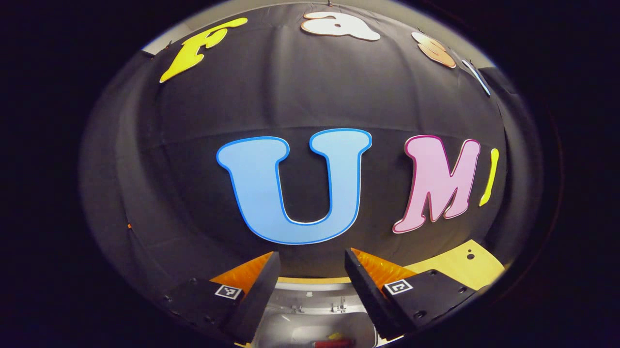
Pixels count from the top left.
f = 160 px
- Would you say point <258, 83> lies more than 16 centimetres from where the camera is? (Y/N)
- Y
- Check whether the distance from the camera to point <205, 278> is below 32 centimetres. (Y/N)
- N
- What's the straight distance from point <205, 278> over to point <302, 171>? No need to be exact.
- 66 centimetres
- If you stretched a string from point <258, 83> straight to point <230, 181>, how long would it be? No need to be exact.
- 26 centimetres
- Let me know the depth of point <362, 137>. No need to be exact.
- 30 centimetres
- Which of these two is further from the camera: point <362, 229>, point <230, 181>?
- Point <362, 229>
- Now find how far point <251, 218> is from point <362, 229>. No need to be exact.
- 28 centimetres
